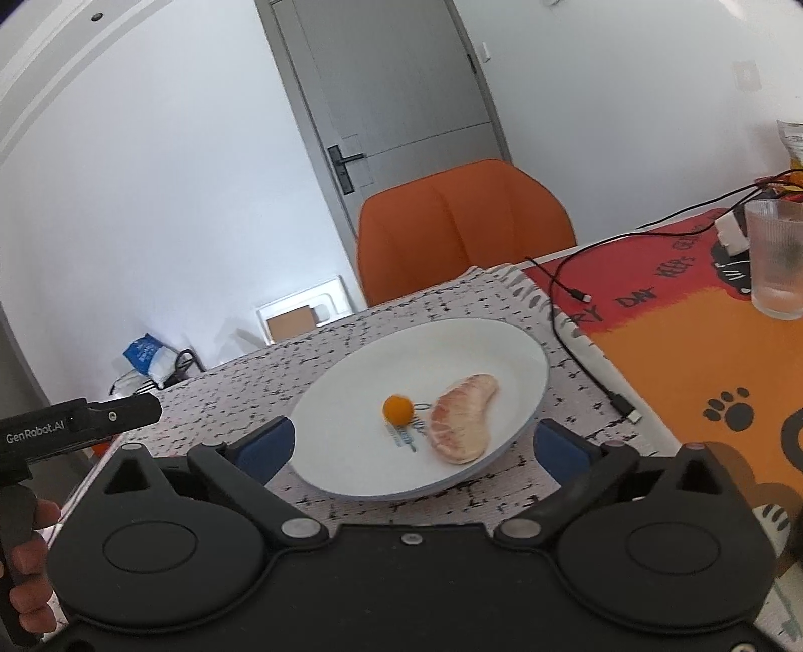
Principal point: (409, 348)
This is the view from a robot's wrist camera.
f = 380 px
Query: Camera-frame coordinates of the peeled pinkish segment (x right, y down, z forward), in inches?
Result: (1.2, 2.7, 9.6)
